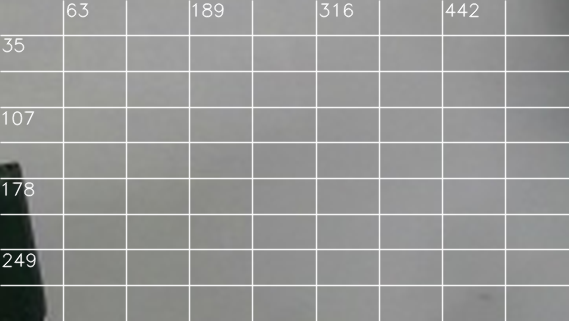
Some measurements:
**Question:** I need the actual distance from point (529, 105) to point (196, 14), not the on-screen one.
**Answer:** 9.8 centimetres

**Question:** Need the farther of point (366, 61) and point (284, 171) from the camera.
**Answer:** point (366, 61)

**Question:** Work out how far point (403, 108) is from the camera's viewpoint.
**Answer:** 18.3 centimetres

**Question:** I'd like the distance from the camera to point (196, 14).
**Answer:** 20.1 centimetres

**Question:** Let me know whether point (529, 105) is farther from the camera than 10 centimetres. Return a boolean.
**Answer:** true

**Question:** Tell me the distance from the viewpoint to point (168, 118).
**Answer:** 17.5 centimetres

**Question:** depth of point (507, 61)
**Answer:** 19.9 centimetres

